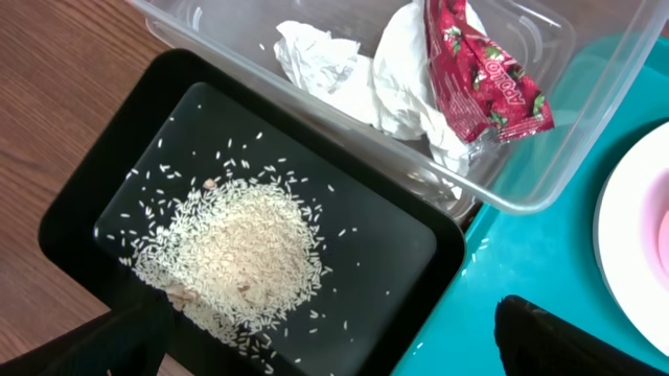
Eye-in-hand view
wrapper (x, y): (475, 77)
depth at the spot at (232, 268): 27.2 centimetres
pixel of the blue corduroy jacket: Blue corduroy jacket not visible
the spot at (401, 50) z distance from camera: 23.9 centimetres
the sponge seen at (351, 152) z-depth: Not in view
